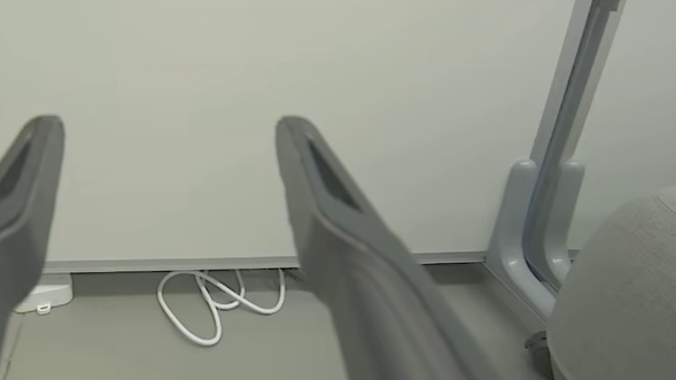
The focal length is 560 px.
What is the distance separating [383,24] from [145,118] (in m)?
0.339

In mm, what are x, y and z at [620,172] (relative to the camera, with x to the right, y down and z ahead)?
(433, -35, 1022)

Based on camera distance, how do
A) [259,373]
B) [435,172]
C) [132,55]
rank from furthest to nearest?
[435,172]
[259,373]
[132,55]

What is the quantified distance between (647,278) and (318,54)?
1.368ft

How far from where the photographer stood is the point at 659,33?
90.6 cm

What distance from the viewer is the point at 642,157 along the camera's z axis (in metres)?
1.018

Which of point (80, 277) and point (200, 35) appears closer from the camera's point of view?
point (200, 35)

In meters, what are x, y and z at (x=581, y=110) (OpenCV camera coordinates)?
(0.350, -0.122, 0.931)

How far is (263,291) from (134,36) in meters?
0.469

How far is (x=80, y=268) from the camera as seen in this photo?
2.597ft

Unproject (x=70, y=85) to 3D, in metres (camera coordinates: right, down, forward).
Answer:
(-0.333, -0.127, 0.653)

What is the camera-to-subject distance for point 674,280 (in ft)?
2.034

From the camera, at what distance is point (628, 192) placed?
104.7 cm

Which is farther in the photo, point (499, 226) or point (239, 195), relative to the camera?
point (499, 226)

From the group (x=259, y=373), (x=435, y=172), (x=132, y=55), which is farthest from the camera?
(x=435, y=172)

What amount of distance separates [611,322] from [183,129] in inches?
20.45

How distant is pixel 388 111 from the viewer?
826 millimetres

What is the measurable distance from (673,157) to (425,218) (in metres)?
0.415

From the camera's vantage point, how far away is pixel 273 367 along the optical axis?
2.675 feet

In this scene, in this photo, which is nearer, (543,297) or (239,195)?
(239,195)

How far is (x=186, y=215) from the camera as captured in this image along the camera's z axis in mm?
805

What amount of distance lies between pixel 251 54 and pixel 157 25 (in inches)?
5.10

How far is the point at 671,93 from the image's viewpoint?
38.19 inches
